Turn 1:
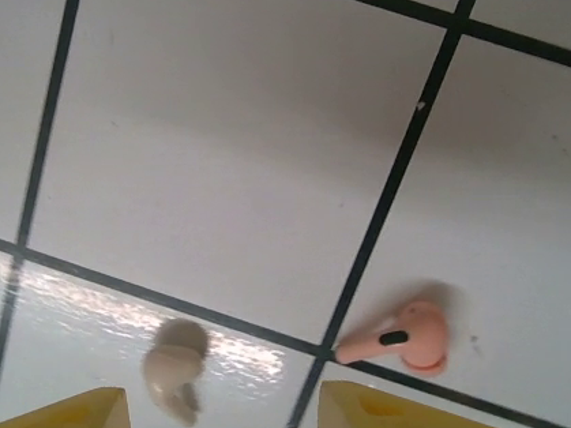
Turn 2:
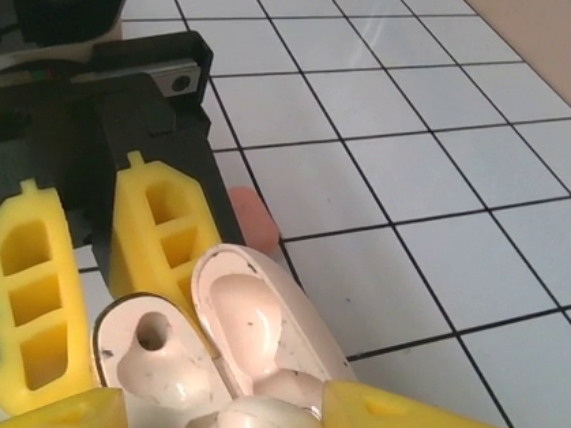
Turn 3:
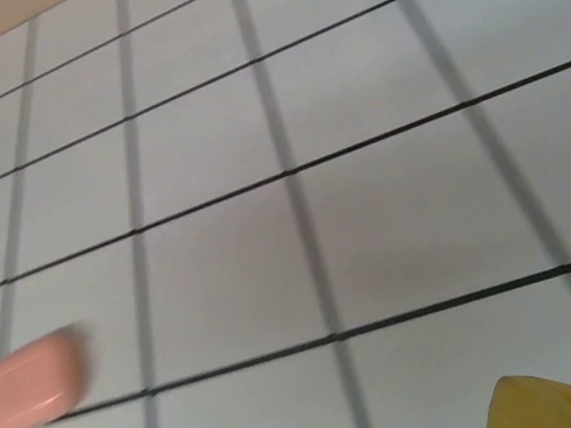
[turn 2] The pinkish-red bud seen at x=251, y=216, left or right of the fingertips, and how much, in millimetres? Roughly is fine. 27 mm to the right to line up with the pinkish-red bud seen at x=251, y=216.
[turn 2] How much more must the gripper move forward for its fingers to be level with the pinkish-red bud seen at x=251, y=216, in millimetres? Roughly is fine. About 284 mm along the axis.
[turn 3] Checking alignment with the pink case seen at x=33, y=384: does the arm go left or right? For the pink case seen at x=33, y=384, it's left.
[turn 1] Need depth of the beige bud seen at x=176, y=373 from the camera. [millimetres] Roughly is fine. Roughly 171 mm from the viewpoint.
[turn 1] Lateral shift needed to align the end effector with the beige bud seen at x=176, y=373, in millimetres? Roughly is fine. Estimate: 13 mm to the left.
